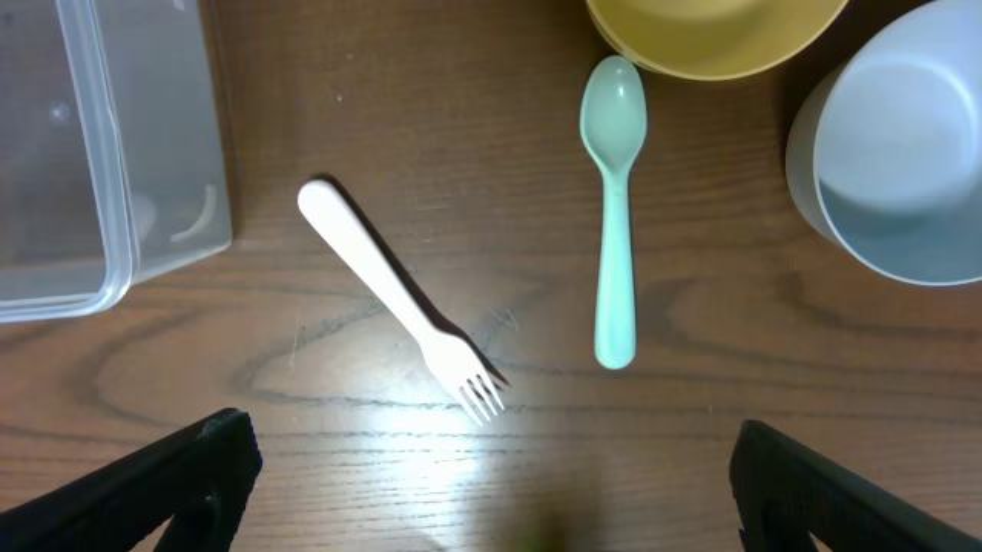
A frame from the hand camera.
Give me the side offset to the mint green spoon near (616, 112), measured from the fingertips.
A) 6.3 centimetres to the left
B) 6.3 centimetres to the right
B
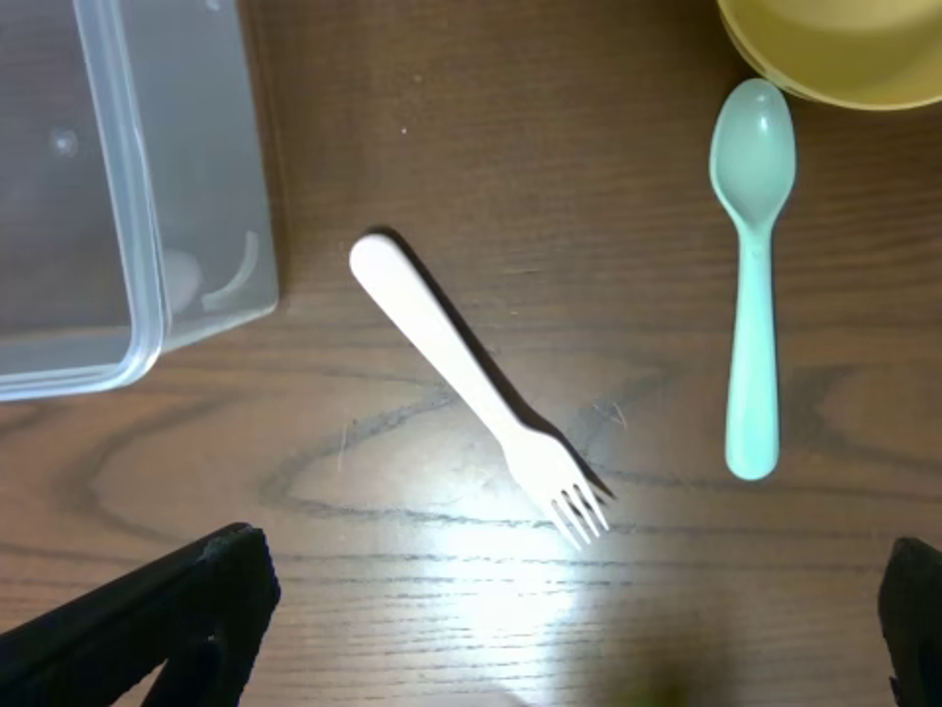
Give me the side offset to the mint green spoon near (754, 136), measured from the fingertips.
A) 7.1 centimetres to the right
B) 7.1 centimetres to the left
A
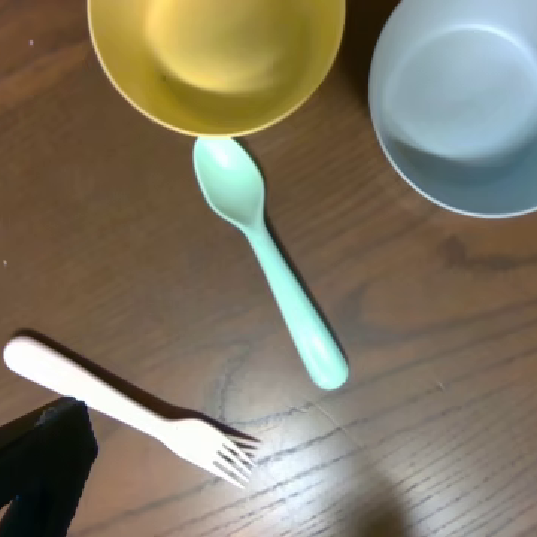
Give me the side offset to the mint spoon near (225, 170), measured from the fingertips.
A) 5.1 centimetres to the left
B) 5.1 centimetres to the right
A
